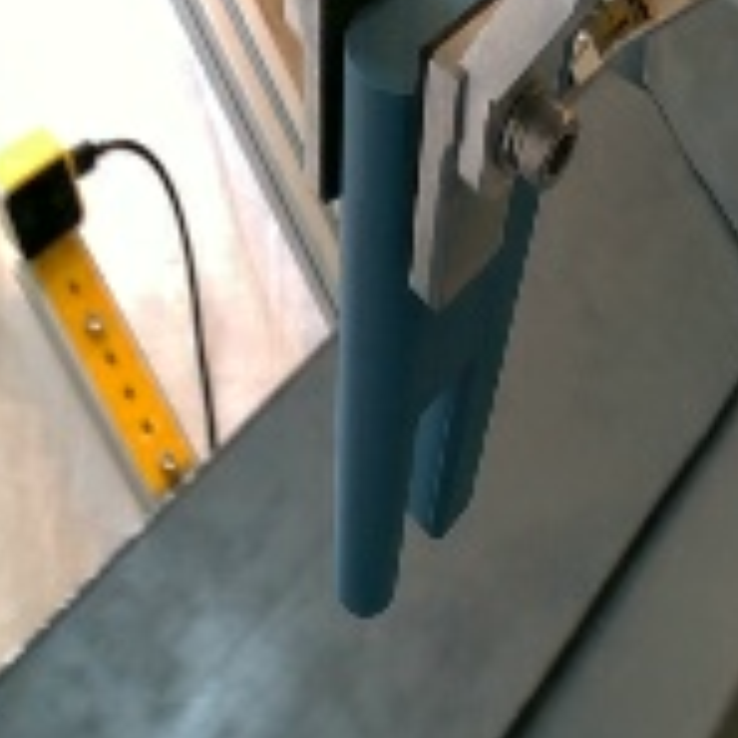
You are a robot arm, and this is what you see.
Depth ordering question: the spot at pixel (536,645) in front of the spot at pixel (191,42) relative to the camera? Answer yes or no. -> Yes.
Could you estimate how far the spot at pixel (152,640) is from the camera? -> ~401mm.
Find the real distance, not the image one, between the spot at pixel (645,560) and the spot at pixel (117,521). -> ~340mm.
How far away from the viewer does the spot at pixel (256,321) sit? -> ~577mm.
